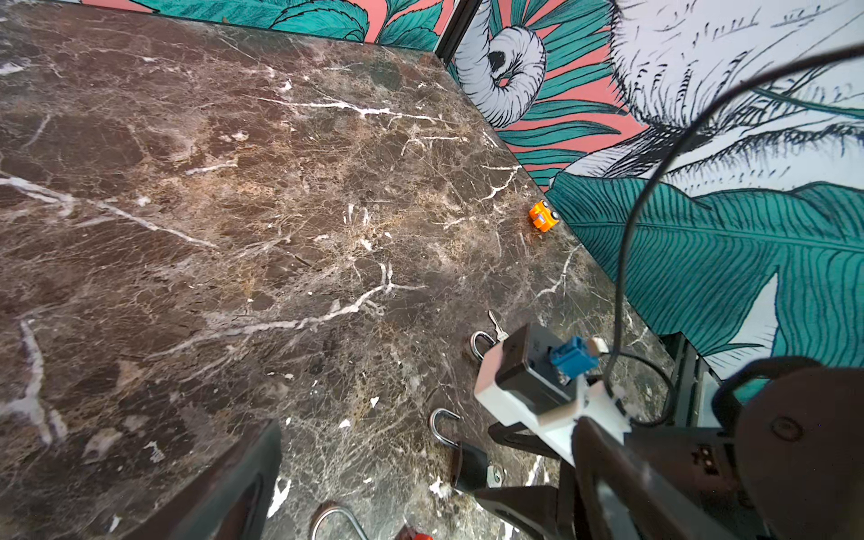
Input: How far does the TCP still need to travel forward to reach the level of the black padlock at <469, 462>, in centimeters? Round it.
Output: 9
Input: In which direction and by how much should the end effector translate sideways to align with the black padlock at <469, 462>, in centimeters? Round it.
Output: 4 to the right
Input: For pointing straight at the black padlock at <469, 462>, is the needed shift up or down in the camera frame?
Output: down
